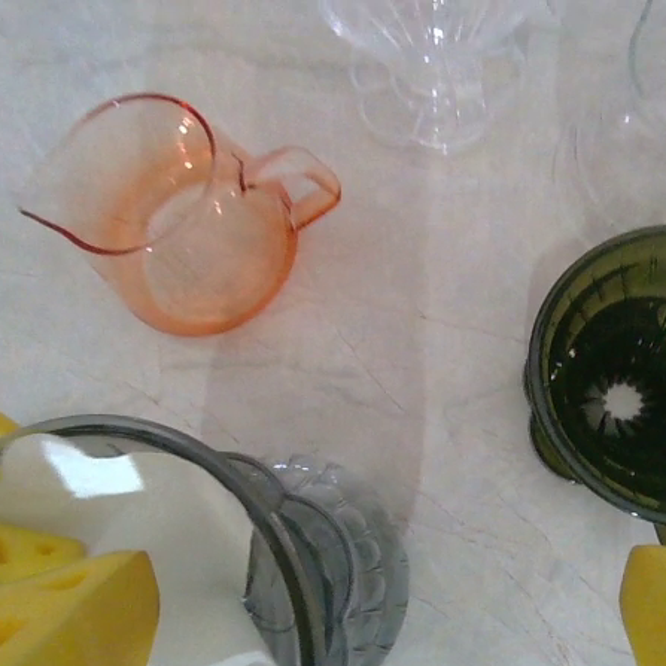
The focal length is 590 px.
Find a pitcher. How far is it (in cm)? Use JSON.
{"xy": [124, 175], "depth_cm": 30.7}
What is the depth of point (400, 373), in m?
0.296
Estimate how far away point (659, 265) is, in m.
0.220
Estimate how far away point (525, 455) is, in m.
0.279
